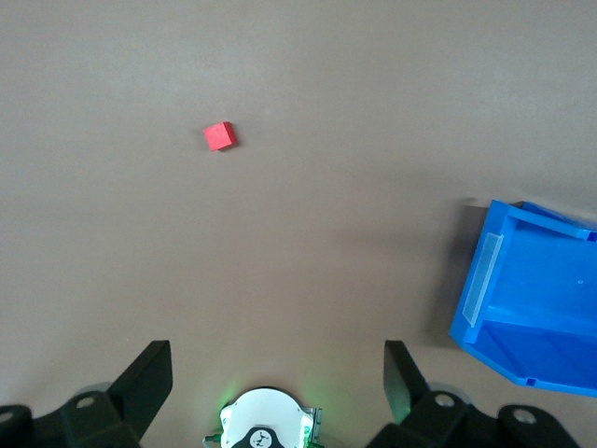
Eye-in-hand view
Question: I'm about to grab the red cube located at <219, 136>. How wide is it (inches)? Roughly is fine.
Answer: 2 in.

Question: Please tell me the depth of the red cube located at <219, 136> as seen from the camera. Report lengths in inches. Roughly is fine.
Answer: 22 in.

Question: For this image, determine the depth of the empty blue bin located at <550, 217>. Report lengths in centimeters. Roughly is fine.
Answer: 51 cm.

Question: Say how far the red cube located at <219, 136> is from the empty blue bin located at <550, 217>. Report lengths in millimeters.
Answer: 498 mm.

